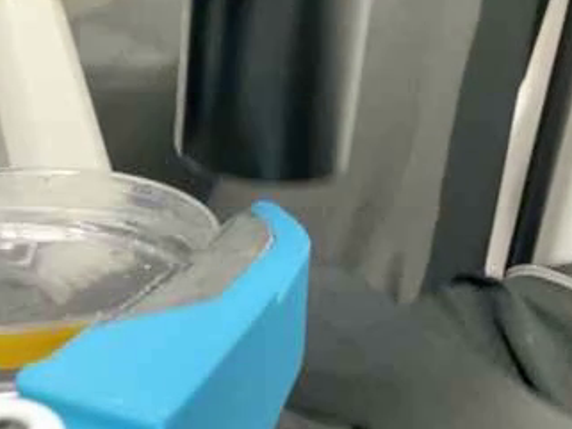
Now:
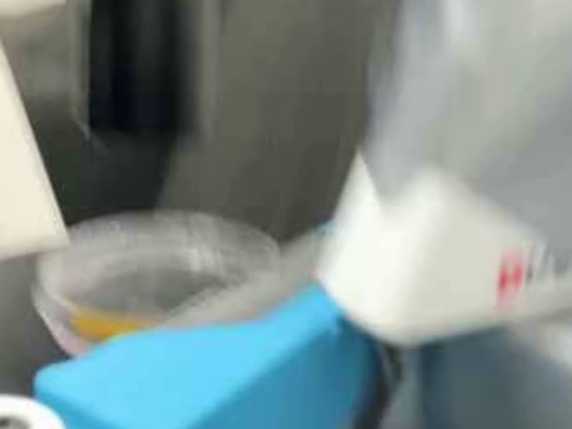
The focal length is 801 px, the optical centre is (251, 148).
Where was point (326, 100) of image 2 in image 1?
[409, 93]
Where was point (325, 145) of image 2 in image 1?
[403, 141]
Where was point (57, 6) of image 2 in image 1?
out of view
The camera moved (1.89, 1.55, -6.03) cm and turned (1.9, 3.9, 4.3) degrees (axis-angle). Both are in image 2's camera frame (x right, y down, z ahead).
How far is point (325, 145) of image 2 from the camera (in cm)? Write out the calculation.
In image 1: (403, 141)
Lens distortion: small
Corrected for the turn = (403, 141) rotated by (-1.9, -3.9, -4.3) degrees = (347, 158)
Parallax in x = 347 - 325 = 22 px
Pixels from centre = 347 - 251 = 96 px
Depth = (focal length * move right - pixels from centre * move ahead) / parallax = (801 * 1.89 - 96 * (-6.03)) / 22 = (1513.89 - (-578.88)) / 22 = 2092.77 / 22 = 95.1 cm
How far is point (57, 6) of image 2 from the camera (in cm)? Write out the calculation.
In image 1: out of view, so can't triangulate
Depth ~ 46.7 cm
